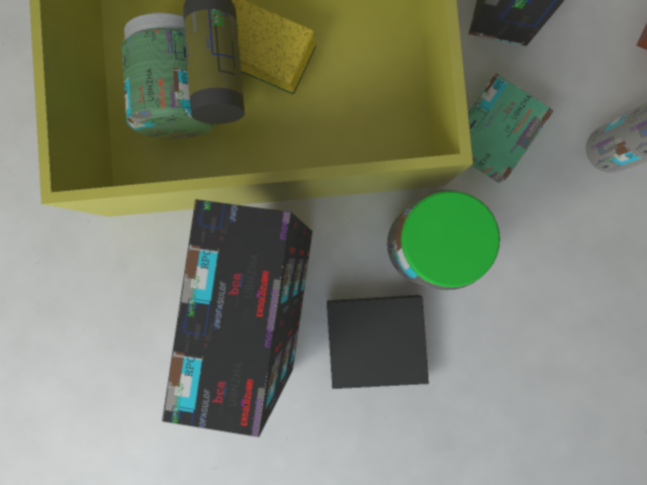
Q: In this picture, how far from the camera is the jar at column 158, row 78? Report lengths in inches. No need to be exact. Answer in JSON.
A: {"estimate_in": 18}
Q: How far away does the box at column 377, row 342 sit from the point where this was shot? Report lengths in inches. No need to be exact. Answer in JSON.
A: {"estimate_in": 20}
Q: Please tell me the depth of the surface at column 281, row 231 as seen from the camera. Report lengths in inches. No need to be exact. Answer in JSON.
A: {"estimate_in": 13}
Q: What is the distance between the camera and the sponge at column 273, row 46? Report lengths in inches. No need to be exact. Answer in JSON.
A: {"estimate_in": 20}
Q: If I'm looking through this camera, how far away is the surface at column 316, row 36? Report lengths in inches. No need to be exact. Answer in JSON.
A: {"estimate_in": 21}
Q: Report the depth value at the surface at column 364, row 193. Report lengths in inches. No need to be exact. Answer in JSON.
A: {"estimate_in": 21}
